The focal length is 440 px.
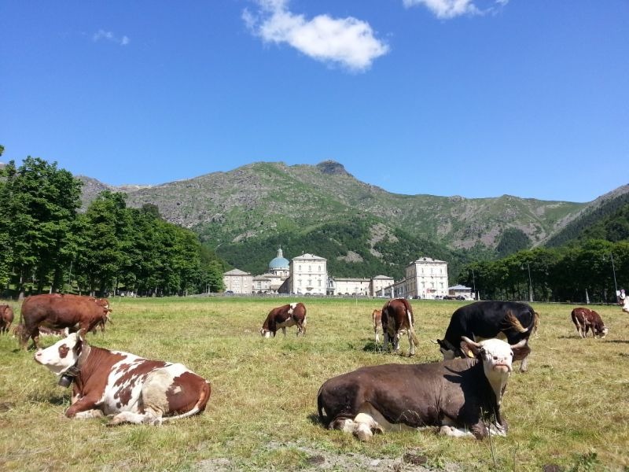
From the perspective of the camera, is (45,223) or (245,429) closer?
(245,429)

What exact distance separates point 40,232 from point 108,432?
44548 millimetres

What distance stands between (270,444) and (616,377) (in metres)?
10.6

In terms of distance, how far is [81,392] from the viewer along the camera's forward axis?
8.66 m

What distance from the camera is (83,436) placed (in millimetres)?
7004

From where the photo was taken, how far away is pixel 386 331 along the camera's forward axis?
18.1 meters

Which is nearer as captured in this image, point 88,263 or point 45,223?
point 45,223

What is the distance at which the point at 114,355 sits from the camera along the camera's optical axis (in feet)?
30.2

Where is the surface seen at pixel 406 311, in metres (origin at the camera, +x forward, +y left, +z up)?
(17.25, -3.65, -2.96)

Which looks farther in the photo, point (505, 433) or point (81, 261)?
point (81, 261)

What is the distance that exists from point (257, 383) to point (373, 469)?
5.69m

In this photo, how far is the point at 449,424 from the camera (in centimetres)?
739

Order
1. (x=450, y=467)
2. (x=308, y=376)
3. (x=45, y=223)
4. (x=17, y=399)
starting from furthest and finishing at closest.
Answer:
(x=45, y=223), (x=308, y=376), (x=17, y=399), (x=450, y=467)

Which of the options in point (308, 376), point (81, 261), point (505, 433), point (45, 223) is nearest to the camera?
point (505, 433)

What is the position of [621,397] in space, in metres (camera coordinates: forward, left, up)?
(9.78, -6.87, -3.62)

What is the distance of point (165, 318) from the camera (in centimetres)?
3189

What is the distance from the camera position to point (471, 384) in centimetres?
759

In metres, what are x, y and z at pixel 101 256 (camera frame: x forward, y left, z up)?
(55.75, 27.14, -2.66)

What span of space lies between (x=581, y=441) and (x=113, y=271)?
194 ft

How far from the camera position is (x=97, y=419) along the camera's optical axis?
8.03m

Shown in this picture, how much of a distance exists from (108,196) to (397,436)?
66.1 metres

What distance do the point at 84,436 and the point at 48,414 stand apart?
1.86 metres

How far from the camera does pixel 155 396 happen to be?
7949 mm
